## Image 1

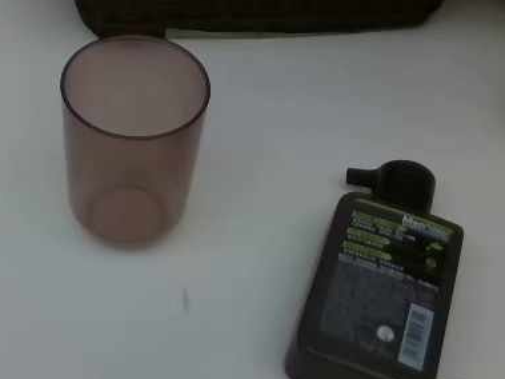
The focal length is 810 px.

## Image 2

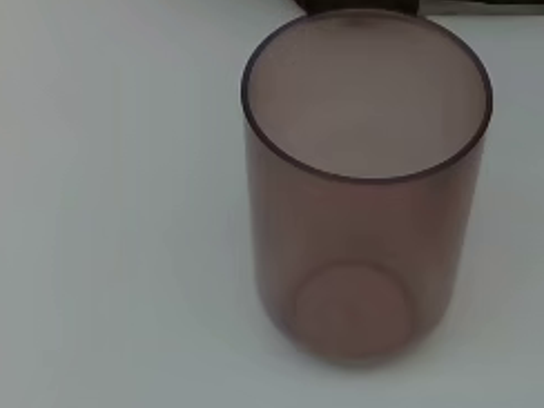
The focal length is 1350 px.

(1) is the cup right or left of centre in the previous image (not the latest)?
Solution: left
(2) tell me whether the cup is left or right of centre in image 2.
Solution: right
